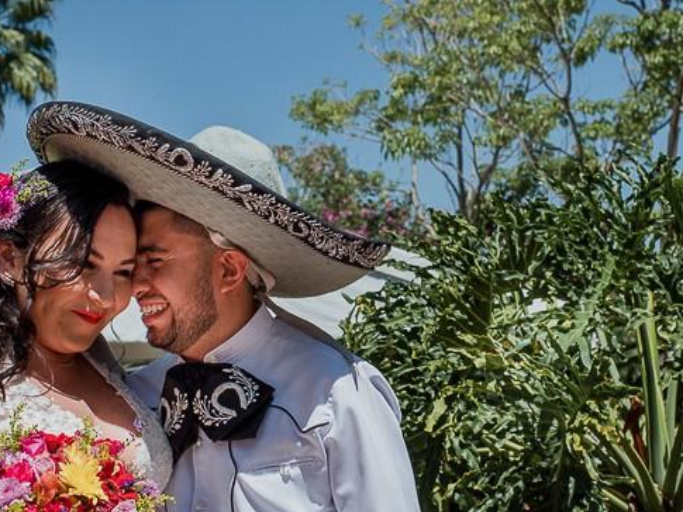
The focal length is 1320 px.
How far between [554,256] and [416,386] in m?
0.45

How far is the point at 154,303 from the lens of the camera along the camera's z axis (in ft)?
6.73

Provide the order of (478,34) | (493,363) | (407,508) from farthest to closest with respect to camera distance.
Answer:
(478,34)
(493,363)
(407,508)

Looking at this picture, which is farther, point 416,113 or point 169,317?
point 416,113

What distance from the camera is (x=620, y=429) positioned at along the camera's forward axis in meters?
2.88

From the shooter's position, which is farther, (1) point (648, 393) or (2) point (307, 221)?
(1) point (648, 393)

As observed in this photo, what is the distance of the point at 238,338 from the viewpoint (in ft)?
6.80

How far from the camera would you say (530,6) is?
17.9 meters

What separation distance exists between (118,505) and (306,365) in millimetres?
409

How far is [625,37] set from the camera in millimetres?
16617

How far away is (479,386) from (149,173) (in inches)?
43.7

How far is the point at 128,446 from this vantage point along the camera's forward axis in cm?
196

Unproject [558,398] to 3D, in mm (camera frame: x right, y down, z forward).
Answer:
(447, 295, 2702)

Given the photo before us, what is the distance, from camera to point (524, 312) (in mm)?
2944

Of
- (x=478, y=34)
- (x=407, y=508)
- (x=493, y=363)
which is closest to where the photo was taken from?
(x=407, y=508)

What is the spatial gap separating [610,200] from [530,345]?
421 mm

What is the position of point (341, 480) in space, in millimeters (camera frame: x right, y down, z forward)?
(0, 327, 1912)

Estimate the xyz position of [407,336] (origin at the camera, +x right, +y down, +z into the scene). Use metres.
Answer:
(0.16, 0.19, 3.09)

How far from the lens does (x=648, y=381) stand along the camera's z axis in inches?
110

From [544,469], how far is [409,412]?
1.09ft

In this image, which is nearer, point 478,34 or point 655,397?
point 655,397

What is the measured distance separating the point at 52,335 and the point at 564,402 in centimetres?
113

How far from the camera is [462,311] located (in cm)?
296
